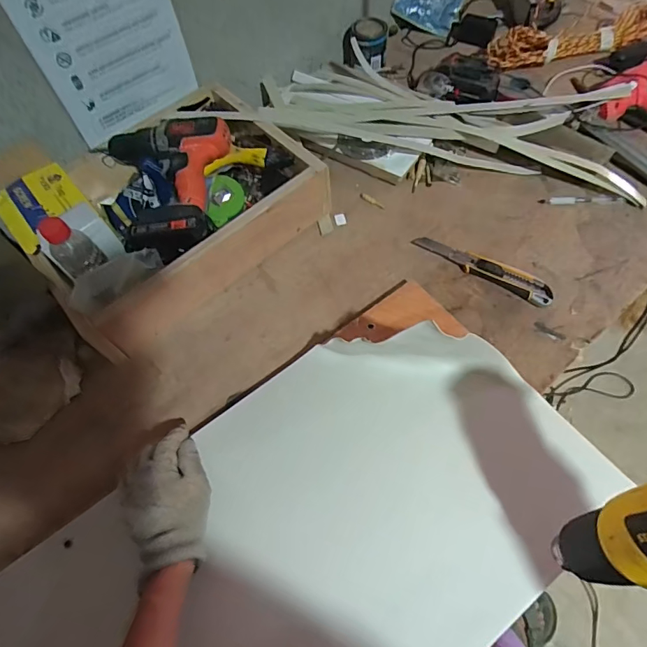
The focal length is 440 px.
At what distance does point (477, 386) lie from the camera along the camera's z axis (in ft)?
1.77

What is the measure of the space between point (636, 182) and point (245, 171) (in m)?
0.62

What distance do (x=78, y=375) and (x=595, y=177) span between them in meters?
0.84

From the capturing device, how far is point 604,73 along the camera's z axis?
800 mm

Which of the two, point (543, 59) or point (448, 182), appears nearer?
point (448, 182)

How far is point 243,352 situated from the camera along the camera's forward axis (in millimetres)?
620

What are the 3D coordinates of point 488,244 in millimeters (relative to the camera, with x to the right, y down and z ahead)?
(253, -122, 671)

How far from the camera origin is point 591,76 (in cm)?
80.5

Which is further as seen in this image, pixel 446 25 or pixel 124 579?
pixel 446 25

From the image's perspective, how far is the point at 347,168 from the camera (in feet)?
2.44

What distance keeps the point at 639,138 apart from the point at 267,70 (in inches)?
25.85

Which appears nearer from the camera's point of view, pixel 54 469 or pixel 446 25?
pixel 54 469

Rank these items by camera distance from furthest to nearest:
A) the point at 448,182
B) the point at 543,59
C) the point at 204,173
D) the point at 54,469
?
the point at 543,59
the point at 448,182
the point at 204,173
the point at 54,469

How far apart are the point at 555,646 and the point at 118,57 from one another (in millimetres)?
1514

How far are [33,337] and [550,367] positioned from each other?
694 millimetres

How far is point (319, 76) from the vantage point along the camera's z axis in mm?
835

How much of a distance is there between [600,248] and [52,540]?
81.5 centimetres

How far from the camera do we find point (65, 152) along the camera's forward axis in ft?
2.19

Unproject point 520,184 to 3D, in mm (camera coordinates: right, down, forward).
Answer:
(319, -226, 709)

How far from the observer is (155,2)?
60.6 cm

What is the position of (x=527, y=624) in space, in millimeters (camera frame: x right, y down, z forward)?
(486, 719, 1043)

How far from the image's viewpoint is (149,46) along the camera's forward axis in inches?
24.96

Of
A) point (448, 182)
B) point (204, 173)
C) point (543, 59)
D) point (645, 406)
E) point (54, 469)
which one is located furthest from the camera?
point (645, 406)
